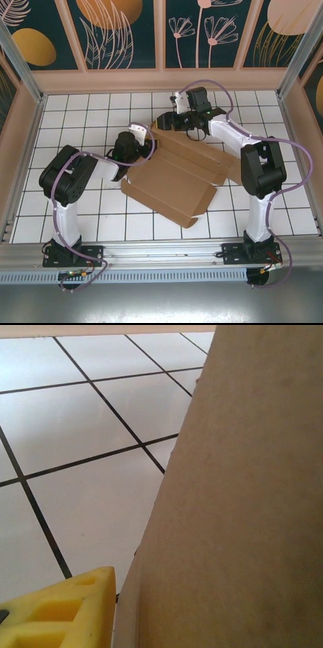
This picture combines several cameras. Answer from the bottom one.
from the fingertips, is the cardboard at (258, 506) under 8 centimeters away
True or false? true
